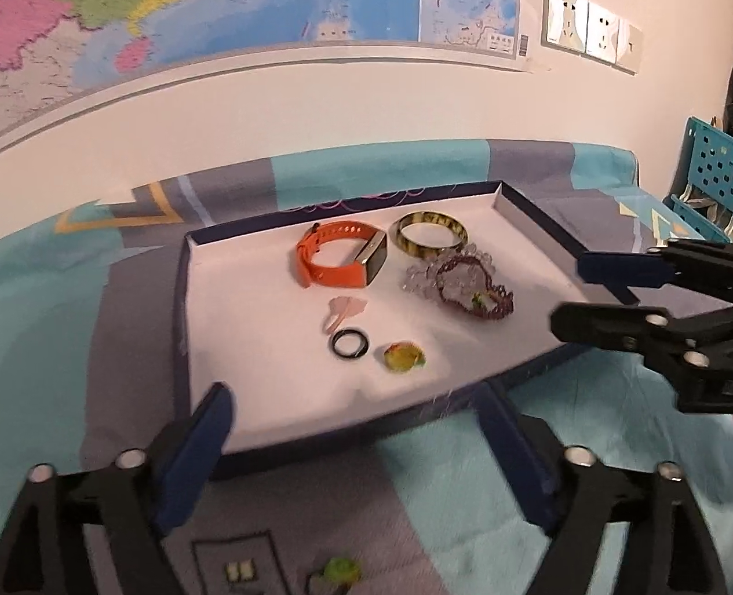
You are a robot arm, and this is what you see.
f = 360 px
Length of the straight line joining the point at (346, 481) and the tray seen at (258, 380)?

The Euclidean distance from the point at (346, 481) to the tray seen at (258, 380) measures 76 millimetres.

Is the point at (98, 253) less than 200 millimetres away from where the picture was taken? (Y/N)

N

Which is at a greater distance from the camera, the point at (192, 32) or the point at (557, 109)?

When the point at (192, 32) and the point at (557, 109) are compared by camera distance, the farther is the point at (557, 109).

